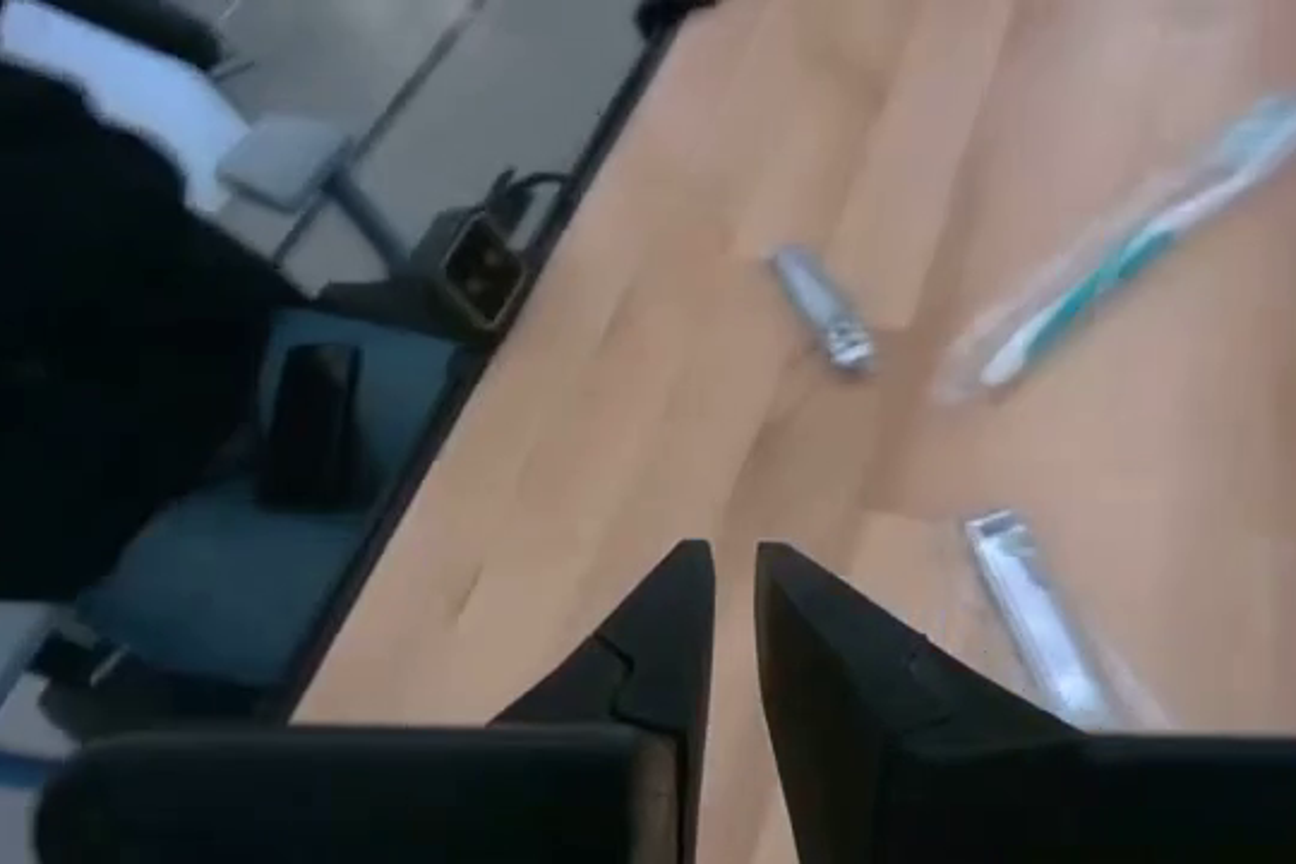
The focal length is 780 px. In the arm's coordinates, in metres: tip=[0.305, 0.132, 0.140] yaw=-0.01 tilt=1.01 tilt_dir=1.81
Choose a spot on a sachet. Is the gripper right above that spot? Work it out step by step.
Sachet: at (1026, 610)
Where the gripper would land: (896, 778)
Error right in the image ≈ 0.046 m
Error up in the image ≈ 0.041 m
Image right, in the arm's axes = (cos(yaw), sin(yaw)) = (cos(-0.01), sin(-0.01)) = (1.000, -0.010)
Image up, in the arm's axes = (-sin(yaw), cos(yaw)) = (0.010, 1.000)
Move = error right × image right + error up × image up = 0.046 × (1.000, -0.010) + 0.041 × (0.010, 1.000) = (0.046, 0.041) m
New position = tip + move = (0.305, 0.132) + (0.046, 0.041) = (0.351, 0.173) m
Length of the move = √(0.046² + 0.041²) = 0.062 m
Lined up (within 0.02 m)? 0.062 ≥ 0.02, so no
